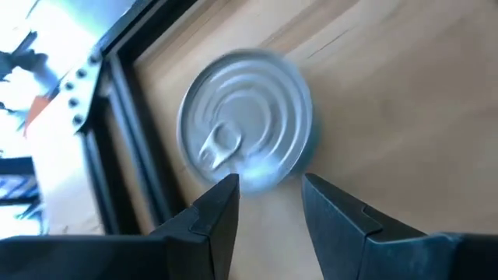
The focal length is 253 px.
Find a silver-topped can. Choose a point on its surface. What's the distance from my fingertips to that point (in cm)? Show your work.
Where the fingertips would meet: at (273, 185), depth ≈ 11.0 cm
Silver-topped can: at (245, 116), depth ≈ 14.0 cm
Forward = object depth - fingertip depth = 14.0 - 11.0 = 3.0 cm
Right of the fingertips ≈ -1.3 cm
Down from the fingertips ≈ -3.3 cm
Total distance = √(forward² + right² + down²) = √(3.0² + (-1.3)² + (-3.3)²) = 4.6 cm
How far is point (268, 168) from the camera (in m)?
0.131
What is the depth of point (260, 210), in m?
0.168
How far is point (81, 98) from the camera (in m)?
0.222
